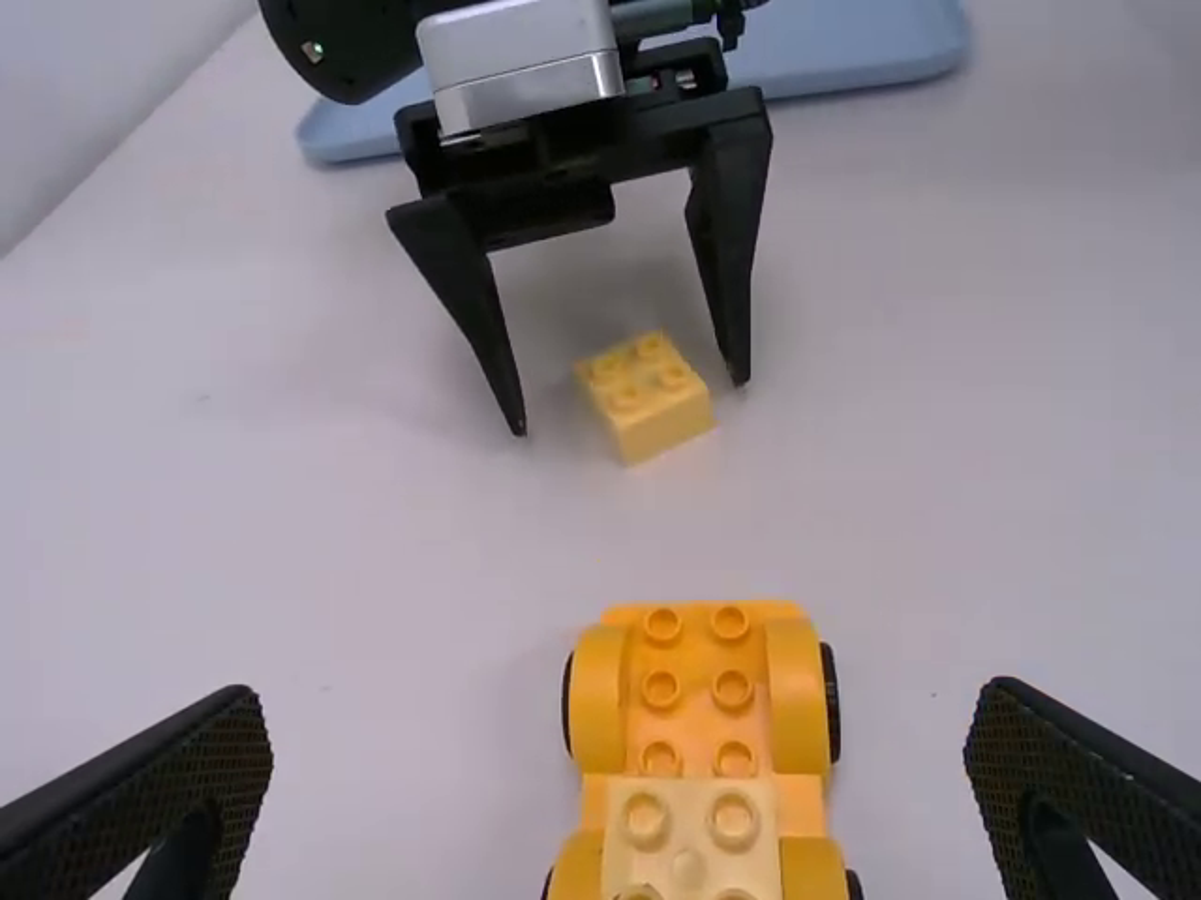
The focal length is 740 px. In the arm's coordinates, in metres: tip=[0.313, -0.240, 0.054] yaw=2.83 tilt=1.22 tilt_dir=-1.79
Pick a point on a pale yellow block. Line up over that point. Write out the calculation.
Pale yellow block: at (687, 839)
Spot straight below the gripper: (688, 837)
Gap right in the image ≈ 0.000 m
Gap up in the image ≈ 0.000 m
Image right, in the arm's axes = (cos(yaw), sin(yaw)) = (cos(2.83), sin(2.83)) = (-0.952, 0.307)
Image up, in the arm's axes = (-sin(yaw), cos(yaw)) = (-0.307, -0.952)
Move = gap right × image right + gap up × image up = 0.000 × (-0.952, 0.307) + 0.000 × (-0.307, -0.952) = (0.000, 0.000) m
New position = tip + move = (0.313, -0.240) + (0.000, 0.000) = (0.313, -0.240) m
Length of the move = √(0.000² + 0.000²) = 0.000 m
Lined up before the move (within 0.02 m)? 0.000 < 0.02, so yes
